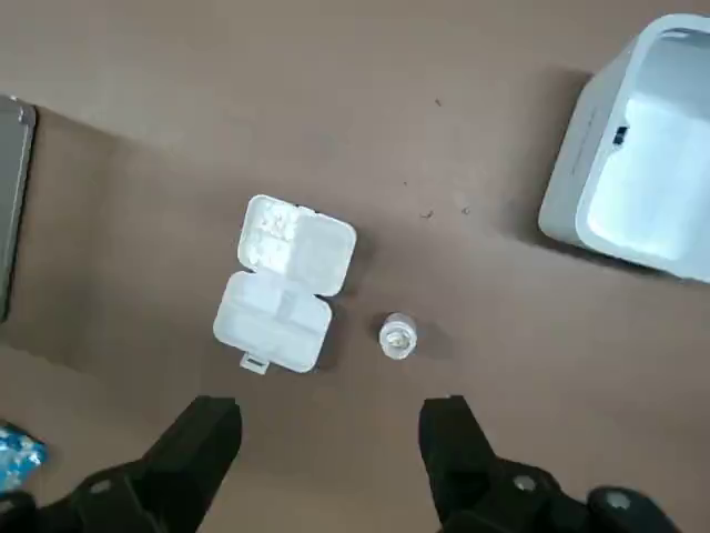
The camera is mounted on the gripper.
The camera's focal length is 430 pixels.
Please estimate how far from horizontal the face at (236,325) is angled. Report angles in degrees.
about 14 degrees
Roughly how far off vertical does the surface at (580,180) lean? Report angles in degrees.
about 2 degrees
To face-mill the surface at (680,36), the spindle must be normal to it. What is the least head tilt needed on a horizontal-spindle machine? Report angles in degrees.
about 0 degrees
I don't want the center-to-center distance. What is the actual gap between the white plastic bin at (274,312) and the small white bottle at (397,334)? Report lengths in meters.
about 0.051 meters
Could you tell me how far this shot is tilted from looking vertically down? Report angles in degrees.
about 11 degrees
